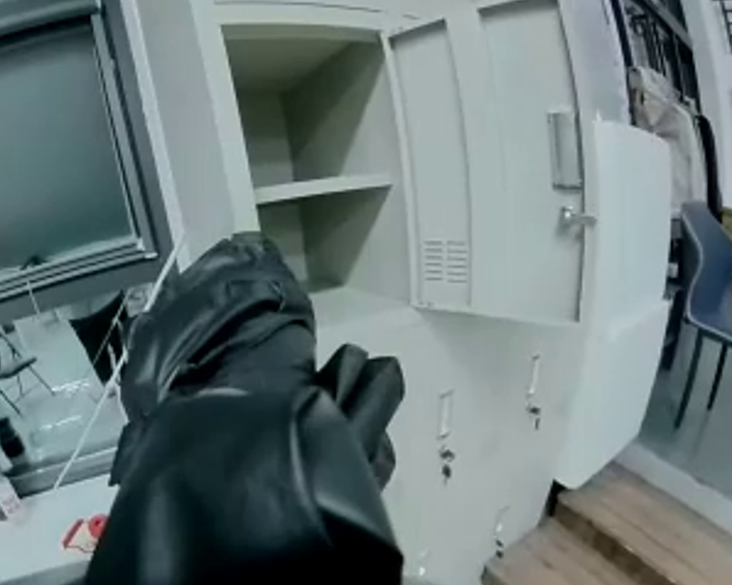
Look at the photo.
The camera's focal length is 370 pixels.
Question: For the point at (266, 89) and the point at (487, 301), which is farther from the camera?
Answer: the point at (266, 89)

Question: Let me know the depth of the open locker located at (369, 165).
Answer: 687 millimeters

